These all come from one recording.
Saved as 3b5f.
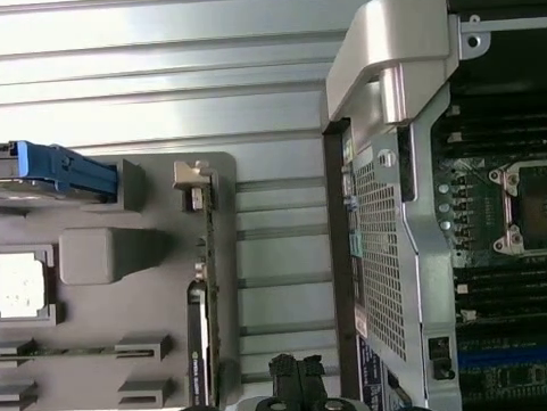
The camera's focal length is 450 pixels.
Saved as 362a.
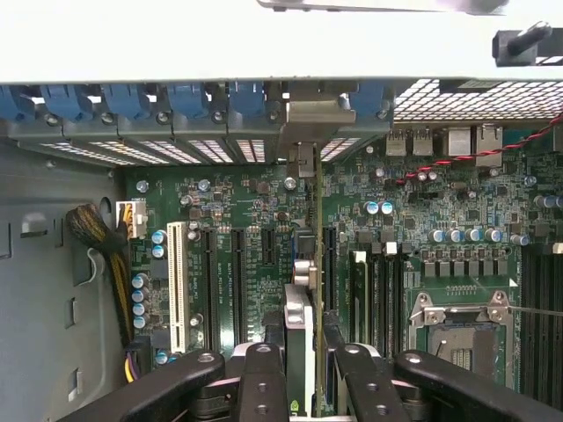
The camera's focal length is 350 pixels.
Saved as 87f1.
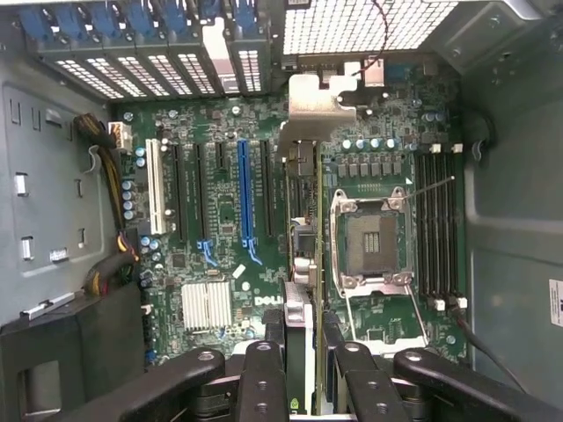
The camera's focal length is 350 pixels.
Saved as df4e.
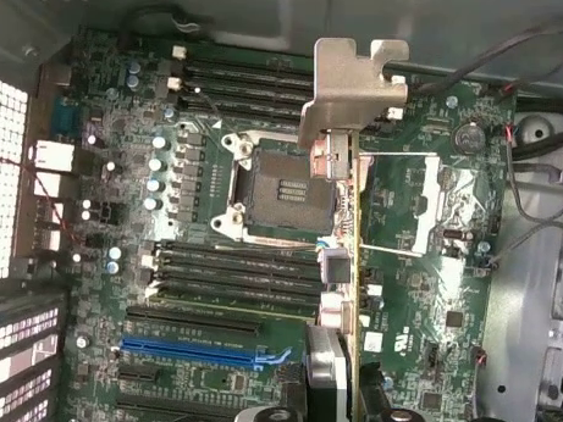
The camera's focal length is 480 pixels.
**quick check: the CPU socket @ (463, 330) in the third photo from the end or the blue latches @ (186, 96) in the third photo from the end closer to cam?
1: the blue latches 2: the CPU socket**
1: the blue latches

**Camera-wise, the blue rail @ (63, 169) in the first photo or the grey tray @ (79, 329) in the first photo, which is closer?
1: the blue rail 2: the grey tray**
1: the blue rail

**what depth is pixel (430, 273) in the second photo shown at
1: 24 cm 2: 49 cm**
1: 24 cm

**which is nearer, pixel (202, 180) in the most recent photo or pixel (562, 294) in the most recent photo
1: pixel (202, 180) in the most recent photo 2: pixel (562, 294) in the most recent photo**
2: pixel (562, 294) in the most recent photo

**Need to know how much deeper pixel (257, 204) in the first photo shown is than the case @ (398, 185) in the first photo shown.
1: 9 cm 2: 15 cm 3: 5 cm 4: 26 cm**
2: 15 cm

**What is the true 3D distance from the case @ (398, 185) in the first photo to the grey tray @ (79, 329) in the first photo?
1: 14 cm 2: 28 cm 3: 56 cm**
2: 28 cm

